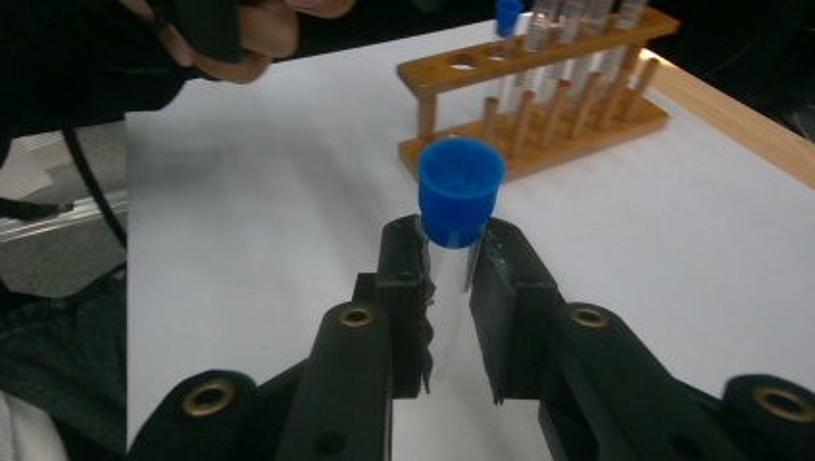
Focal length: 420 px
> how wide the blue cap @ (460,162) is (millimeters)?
12
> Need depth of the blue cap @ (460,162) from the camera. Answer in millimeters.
68
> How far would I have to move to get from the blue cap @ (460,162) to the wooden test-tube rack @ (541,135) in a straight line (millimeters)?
289
